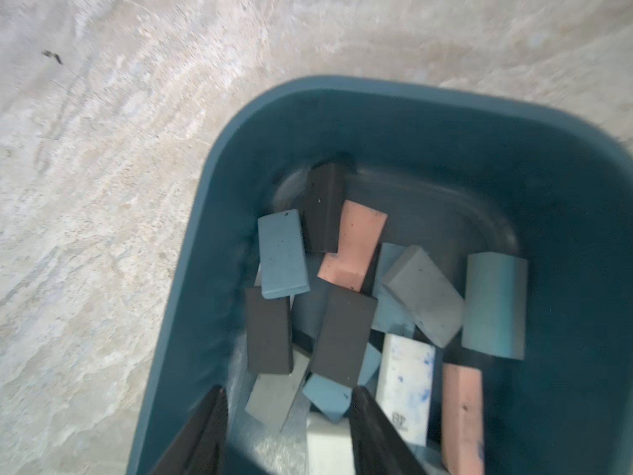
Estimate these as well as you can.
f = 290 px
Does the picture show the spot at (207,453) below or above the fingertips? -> Below.
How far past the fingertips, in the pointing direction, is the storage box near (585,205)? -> 1.5 in.
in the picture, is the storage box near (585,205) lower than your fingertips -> No.
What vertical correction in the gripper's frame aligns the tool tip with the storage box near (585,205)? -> 2.0 in up.
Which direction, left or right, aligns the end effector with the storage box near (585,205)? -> Right.
